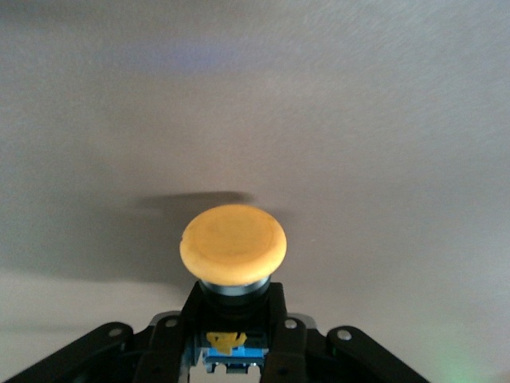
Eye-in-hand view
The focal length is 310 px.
[request] open gripper how much for the button located at x=233, y=244, in centimeters? Return JSON.
[reply] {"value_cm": 3.7}
[request] Tell me how far into the scene the button located at x=233, y=244 sits, measured from the camera. [centimeters] Return JSON.
[reply] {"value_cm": 11.2}
